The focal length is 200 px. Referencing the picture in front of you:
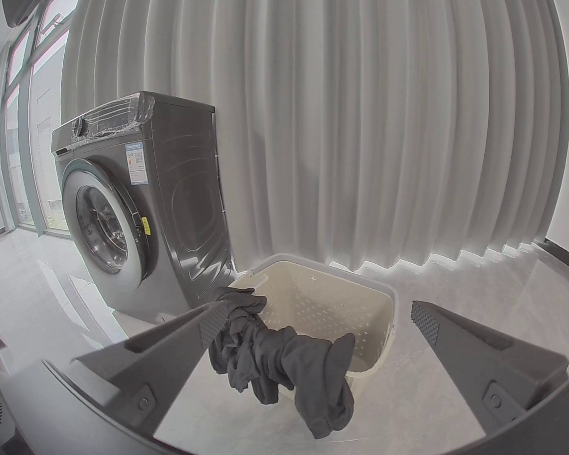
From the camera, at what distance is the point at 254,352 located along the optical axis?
378mm

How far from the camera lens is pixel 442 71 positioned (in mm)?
536

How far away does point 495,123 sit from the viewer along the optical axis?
58.3 cm

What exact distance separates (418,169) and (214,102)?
0.97 metres

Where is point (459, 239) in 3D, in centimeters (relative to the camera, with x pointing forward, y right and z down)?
(87.4, 97.2, 9.9)

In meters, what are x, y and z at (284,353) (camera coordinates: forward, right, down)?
(0.348, -0.006, 0.236)

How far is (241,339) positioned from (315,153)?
0.70 m

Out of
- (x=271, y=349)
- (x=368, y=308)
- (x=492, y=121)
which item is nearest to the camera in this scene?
(x=271, y=349)

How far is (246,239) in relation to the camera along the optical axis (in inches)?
40.78

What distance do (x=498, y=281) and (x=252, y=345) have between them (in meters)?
1.26

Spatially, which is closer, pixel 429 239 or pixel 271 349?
pixel 271 349

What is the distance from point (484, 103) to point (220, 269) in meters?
1.48

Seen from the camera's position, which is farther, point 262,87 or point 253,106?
point 253,106

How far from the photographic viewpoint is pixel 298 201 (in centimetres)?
96.6

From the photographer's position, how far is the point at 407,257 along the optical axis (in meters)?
0.99

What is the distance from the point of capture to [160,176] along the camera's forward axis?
20.21 inches

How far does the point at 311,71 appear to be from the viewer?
2.154 ft

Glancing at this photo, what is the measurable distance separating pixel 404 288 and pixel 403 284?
3.2 centimetres

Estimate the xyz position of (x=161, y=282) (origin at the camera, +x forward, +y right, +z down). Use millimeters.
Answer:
(632, -416, 189)

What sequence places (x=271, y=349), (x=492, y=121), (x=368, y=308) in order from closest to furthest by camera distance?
(x=271, y=349), (x=368, y=308), (x=492, y=121)

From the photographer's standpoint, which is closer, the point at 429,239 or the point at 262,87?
the point at 262,87

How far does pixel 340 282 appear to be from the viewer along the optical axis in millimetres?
530

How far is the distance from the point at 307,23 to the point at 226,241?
103.7cm
